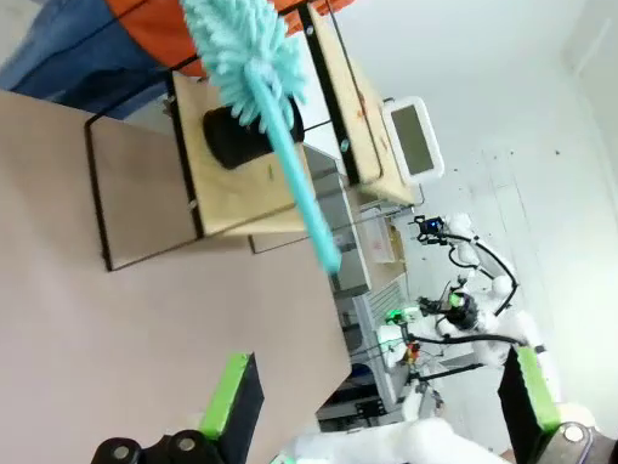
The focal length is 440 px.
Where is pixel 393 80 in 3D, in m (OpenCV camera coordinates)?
(0.718, -1.293, 3.566)

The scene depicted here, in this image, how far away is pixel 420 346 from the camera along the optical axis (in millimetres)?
2905

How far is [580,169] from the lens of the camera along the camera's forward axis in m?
3.205

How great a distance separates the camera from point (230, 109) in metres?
0.516

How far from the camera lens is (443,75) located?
3.534 metres

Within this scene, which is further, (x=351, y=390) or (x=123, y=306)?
(x=351, y=390)

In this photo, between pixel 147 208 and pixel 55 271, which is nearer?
pixel 55 271

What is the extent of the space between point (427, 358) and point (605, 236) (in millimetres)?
1902

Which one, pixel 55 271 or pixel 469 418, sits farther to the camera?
pixel 469 418

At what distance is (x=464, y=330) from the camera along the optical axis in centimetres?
111.4

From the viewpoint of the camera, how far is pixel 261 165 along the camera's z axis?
656 mm

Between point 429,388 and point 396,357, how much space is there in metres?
0.759

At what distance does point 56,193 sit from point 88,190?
56 millimetres

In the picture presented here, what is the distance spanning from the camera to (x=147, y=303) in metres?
0.572

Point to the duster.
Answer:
[244,38]

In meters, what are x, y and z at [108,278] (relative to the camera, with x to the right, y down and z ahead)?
(-0.254, 0.058, 0.518)

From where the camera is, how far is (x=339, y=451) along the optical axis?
1026mm

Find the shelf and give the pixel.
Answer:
[262, 159]

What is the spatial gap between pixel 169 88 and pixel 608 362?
13.365 feet
